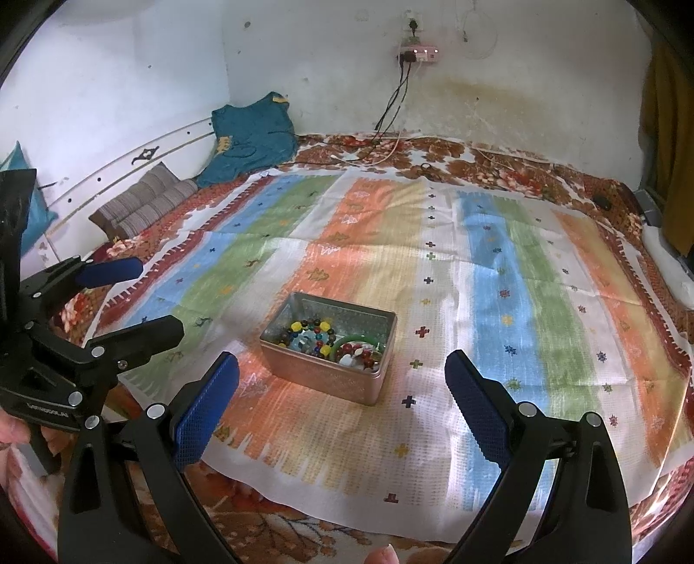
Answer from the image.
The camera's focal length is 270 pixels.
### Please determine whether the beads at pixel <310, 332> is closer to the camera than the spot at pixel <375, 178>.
Yes.

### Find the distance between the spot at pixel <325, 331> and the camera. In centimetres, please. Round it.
Estimated at 36 centimetres.

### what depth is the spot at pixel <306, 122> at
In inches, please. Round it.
The camera is 44 inches from the spot at pixel <306, 122>.

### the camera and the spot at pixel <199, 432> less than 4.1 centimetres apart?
No.

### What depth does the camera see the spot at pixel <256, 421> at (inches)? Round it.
Depth: 10 inches.

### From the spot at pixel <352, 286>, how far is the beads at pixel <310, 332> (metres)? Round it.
About 0.12 metres apart.

